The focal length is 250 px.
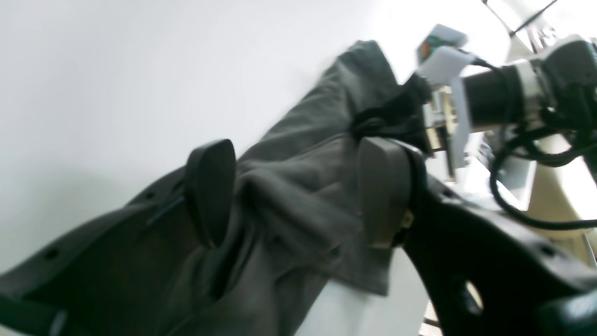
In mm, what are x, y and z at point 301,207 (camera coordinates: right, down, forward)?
(-2, 33, 226)

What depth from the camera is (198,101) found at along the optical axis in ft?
0.81

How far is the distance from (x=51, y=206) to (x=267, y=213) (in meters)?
0.16

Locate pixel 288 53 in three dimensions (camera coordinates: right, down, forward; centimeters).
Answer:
(-1.8, -13.6, 29.4)

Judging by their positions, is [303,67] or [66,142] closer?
[66,142]

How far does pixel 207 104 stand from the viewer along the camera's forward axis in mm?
248

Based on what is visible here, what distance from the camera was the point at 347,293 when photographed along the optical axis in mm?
256

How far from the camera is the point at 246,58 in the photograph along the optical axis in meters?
0.28

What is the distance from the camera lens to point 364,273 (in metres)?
0.26

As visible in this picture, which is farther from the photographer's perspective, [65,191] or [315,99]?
[315,99]

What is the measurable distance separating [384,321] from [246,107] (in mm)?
265

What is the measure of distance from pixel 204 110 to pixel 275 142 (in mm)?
75

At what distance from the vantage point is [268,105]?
27.2 cm

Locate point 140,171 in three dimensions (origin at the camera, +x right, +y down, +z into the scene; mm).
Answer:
(-137, 1, 212)

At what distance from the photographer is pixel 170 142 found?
22.7cm

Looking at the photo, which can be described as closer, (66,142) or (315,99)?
(66,142)

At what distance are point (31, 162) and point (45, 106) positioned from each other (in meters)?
0.05

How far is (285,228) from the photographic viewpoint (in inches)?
8.90

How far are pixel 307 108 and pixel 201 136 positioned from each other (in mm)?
116

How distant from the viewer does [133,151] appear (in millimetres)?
214

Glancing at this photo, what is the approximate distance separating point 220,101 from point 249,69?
50mm
